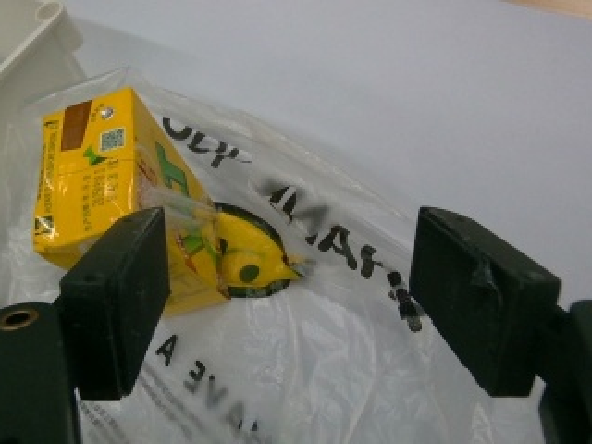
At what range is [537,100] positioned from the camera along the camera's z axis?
0.827 feet

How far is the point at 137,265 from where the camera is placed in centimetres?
7.7

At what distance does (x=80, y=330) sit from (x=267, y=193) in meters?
0.156

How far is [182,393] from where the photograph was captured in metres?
0.204

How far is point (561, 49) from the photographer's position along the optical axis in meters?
0.266

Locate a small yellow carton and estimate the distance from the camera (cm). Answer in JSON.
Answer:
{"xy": [117, 185], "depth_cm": 13.4}

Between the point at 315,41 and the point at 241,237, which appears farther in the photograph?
the point at 315,41

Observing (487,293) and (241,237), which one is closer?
(487,293)

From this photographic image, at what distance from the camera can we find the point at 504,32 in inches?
10.99

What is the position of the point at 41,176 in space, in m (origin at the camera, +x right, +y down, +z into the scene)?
(-0.094, -0.017, 0.141)

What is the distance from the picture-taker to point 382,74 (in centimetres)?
27.9

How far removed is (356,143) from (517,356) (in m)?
0.199

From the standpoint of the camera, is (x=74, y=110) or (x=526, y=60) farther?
(x=526, y=60)

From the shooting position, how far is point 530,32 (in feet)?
0.905

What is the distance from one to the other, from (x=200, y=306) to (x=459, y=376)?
0.432 feet

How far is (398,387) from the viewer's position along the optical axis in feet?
0.628

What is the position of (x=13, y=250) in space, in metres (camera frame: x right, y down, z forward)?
(-0.169, 0.017, 0.229)

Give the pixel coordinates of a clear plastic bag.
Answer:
[311,306]
